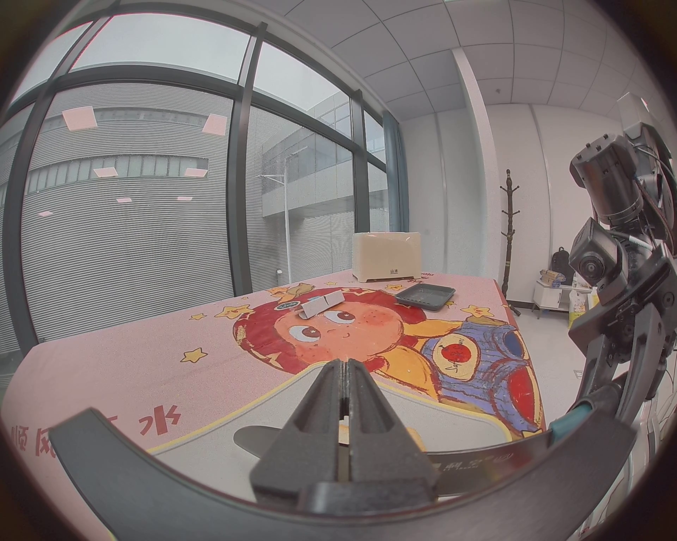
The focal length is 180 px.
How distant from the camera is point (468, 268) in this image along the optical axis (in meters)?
2.271

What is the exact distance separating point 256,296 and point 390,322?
1.125ft

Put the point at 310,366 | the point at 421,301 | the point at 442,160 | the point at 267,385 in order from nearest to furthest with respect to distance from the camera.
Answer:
1. the point at 267,385
2. the point at 310,366
3. the point at 421,301
4. the point at 442,160

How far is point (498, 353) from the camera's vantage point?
172 mm

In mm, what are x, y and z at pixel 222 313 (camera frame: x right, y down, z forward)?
(-239, 91, 337)

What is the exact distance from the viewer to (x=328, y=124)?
1.624m

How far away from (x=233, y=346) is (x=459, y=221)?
2864mm

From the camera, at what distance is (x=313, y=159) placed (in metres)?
1.516

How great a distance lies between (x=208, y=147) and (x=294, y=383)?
4.474ft

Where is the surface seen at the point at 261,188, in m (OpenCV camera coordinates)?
(-0.535, -0.564, 1.157)

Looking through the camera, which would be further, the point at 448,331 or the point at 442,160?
the point at 442,160

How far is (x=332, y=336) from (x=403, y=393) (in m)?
0.136

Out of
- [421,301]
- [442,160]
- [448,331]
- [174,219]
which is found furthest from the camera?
[442,160]

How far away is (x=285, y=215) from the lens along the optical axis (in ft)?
4.422

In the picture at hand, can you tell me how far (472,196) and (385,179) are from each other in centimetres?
128.6

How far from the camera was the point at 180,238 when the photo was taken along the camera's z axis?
0.833 meters

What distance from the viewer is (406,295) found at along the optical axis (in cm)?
40.6

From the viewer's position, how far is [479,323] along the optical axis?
0.833 feet

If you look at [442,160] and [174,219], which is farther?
[442,160]

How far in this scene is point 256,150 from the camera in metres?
1.084

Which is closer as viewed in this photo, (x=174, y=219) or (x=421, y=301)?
(x=421, y=301)

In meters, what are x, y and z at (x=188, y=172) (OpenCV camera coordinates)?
(-0.879, -0.570, 0.810)

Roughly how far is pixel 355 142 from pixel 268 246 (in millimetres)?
1682
